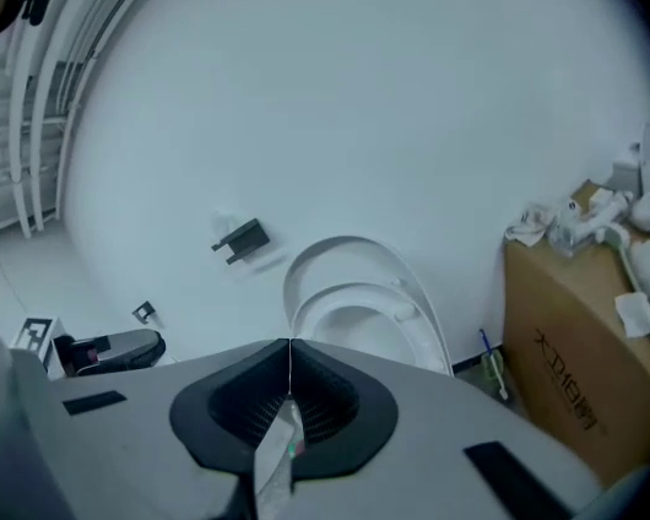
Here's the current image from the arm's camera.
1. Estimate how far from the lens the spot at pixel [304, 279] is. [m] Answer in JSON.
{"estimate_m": 0.472}
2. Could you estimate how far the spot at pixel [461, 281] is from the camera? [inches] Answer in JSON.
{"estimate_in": 22.8}
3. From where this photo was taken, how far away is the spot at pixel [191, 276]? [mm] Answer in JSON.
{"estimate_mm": 725}
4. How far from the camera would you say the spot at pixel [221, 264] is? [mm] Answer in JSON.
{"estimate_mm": 670}
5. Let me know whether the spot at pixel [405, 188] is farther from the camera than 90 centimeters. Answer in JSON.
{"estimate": false}
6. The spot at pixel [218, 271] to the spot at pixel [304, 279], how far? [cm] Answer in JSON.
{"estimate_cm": 44.1}
